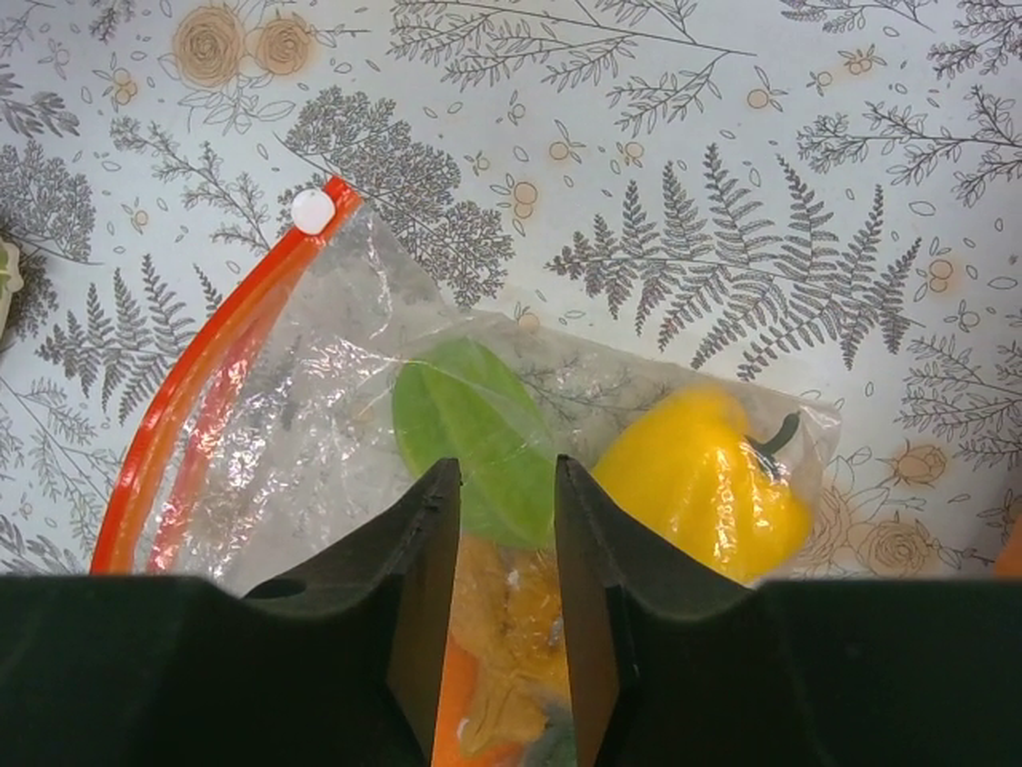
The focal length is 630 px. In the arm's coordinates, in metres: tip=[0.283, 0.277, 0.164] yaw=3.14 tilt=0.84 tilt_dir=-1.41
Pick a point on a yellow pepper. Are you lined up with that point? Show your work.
Yellow pepper: at (682, 470)
Spot straight below the gripper: (568, 416)
Gap right in the image ≈ 0.046 m
Gap up in the image ≈ -0.010 m
Image right, in the arm's axes = (cos(yaw), sin(yaw)) = (cos(3.14), sin(3.14)) = (-1.000, 0.002)
Image up, in the arm's axes = (-sin(yaw), cos(yaw)) = (-0.002, -1.000)
Move = gap right × image right + gap up × image up = 0.046 × (-1.000, 0.002) + (-0.010) × (-0.002, -1.000) = (-0.046, 0.010) m
Goal = tip + move = (0.283, 0.277) + (-0.046, 0.010) = (0.237, 0.287) m
Distance to move = √((-0.046)² + 0.010²) = 0.047 m
Lined up (within 0.02 m)? 0.047 ≥ 0.02, so no
